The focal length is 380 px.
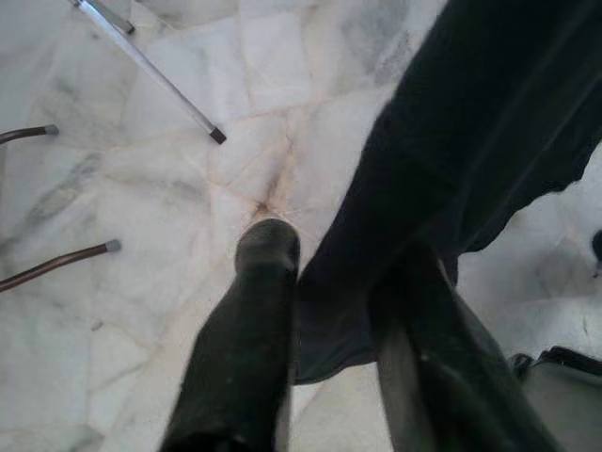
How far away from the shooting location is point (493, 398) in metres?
0.061

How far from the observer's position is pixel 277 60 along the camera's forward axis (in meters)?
0.841

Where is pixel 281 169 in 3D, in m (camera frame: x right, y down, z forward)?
(-0.045, -0.130, 0.779)

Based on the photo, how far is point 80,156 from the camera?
3.028ft

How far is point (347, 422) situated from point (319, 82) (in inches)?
26.30

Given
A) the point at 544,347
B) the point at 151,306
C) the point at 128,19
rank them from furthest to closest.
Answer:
1. the point at 128,19
2. the point at 151,306
3. the point at 544,347

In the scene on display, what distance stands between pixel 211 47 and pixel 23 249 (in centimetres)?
67.3

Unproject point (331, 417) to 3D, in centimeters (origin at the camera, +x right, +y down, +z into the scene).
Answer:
(4.8, 32.2, 65.1)

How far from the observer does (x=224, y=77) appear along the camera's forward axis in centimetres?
86.8

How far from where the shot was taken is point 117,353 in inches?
31.18

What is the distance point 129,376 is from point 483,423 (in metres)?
0.861

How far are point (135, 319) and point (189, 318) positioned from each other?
0.129 meters

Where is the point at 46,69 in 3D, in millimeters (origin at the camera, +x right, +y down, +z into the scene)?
(-713, -452, 1021)

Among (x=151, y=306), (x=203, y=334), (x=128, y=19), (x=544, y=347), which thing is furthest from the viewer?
(x=128, y=19)

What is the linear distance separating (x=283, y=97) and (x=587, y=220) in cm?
61.5

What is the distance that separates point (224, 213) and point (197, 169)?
0.126 meters

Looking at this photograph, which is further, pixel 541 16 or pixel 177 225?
pixel 177 225

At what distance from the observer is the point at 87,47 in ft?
3.278

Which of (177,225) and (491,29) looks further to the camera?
(177,225)

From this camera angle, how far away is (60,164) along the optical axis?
934 millimetres

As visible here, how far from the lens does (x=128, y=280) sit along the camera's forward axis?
818 mm

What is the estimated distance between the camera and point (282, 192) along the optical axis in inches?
30.24

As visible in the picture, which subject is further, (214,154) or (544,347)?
(214,154)
